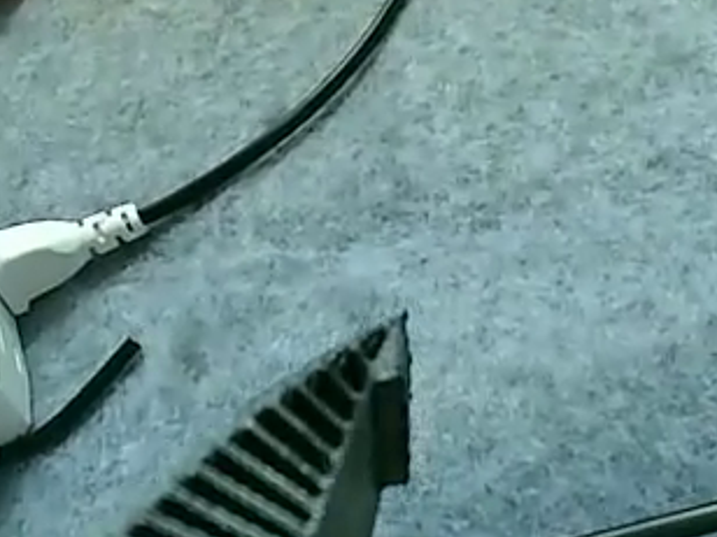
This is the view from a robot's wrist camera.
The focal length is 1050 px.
Prompt: How far is the point at (126, 284) from the point at (278, 449) (millimetres)? No need to be exact.
Response: 172 mm

Prompt: The point at (126, 433) to the point at (443, 122), how far (millimetres)? No need to be exact.
Response: 105 mm

Prompt: Please tell me the depth of the point at (126, 284) as seen from the camera. Measure in millimetres. No need to be exact.
Response: 271 mm

Prompt: I want the one farther from the camera, the point at (126, 433) or the point at (143, 43).
Response: The point at (143, 43)

Prompt: distance camera the point at (294, 277)
Measure in millimetres. No need to be exact.
Response: 256 mm

Prompt: What distance is the point at (455, 403) from the camera at (millimetres)? No need to be exact.
Response: 227 mm

